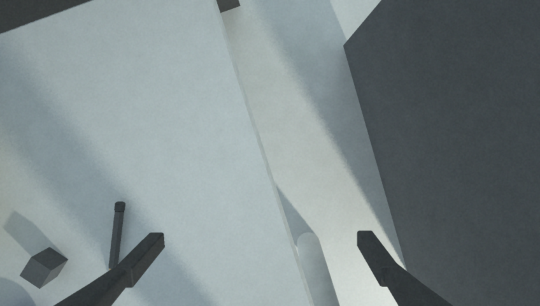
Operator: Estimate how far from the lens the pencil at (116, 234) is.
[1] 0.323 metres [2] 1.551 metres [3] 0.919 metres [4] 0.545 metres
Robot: [1] 0.323 metres
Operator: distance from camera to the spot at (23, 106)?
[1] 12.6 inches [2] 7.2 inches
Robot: [1] 12.6 inches
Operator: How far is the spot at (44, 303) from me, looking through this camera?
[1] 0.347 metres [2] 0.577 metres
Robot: [1] 0.347 metres
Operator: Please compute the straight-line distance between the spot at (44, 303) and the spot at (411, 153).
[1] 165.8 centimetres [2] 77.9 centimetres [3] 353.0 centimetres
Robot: [2] 77.9 centimetres
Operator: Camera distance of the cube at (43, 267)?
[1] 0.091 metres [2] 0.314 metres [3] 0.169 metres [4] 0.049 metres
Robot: [2] 0.314 metres
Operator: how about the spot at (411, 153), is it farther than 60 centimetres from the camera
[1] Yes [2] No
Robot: [1] Yes
